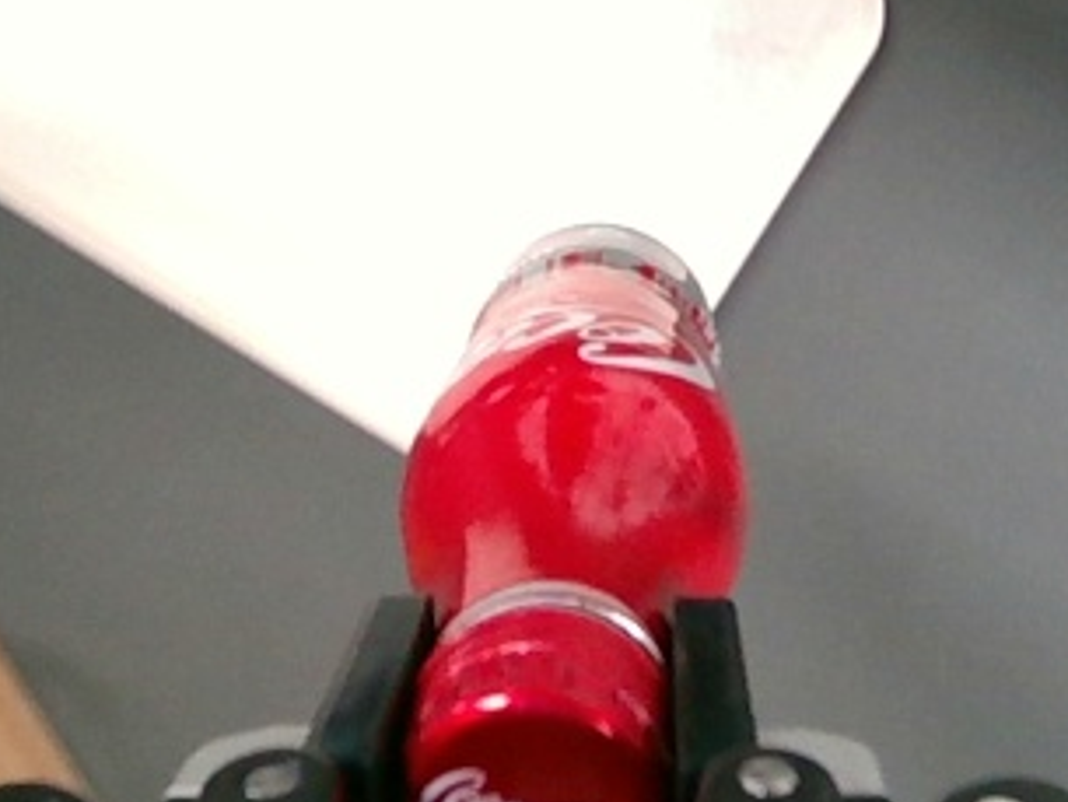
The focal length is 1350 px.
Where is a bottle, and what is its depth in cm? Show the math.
Position in the image: (576, 464)
Opposite edges: (414, 583), (730, 583)
Size in the image = 730 - 414 = 316 px
Actual size ~ 3.9 cm
Distance from the camera = focal length * actual size / size in the image = 1350 * 3.9 / 316 = 16.7 cm
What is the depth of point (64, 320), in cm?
55.7
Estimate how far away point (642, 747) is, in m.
0.118
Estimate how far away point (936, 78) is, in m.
0.550
